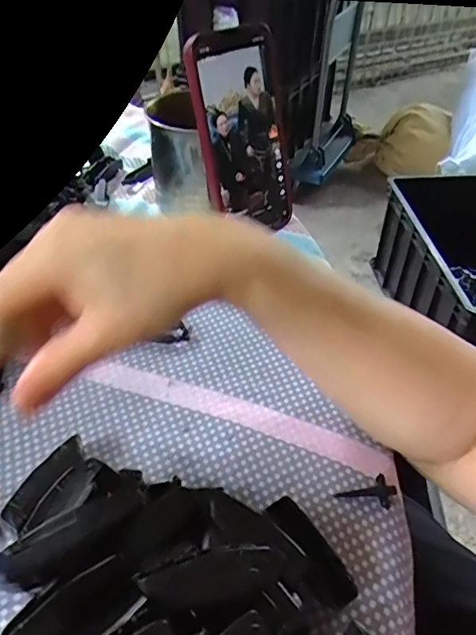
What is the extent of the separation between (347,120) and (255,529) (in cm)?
235.8

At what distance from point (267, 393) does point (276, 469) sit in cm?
5.3

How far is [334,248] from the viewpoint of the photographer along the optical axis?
71.62 inches

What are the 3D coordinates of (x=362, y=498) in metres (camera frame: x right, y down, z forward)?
(0.067, 0.098, 0.275)

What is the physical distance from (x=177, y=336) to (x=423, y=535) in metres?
0.264

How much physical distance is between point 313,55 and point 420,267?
1.089m

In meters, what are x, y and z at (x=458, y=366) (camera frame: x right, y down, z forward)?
(0.123, 0.027, 0.284)

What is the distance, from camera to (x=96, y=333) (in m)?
0.220

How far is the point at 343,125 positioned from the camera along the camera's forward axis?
2312 millimetres

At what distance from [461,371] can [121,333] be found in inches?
7.36

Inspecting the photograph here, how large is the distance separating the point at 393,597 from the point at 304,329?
5.23 inches

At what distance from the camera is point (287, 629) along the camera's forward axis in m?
0.203

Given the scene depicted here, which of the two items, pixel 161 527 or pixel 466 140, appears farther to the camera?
pixel 466 140

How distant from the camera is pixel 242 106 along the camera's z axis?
40.6cm

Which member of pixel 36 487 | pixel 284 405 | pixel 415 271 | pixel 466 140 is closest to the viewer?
pixel 36 487

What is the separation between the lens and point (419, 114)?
213.8 cm

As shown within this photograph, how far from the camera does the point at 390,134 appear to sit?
7.803ft

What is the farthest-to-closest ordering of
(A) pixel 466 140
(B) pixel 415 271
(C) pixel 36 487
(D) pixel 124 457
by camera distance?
(A) pixel 466 140 → (B) pixel 415 271 → (D) pixel 124 457 → (C) pixel 36 487

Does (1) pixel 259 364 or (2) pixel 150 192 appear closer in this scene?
(1) pixel 259 364

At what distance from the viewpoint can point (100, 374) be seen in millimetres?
336

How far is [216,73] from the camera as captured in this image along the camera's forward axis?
38.0cm

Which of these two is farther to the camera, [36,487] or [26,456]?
[26,456]

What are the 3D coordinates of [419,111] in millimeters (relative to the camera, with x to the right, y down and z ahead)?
(751, -857, 2118)
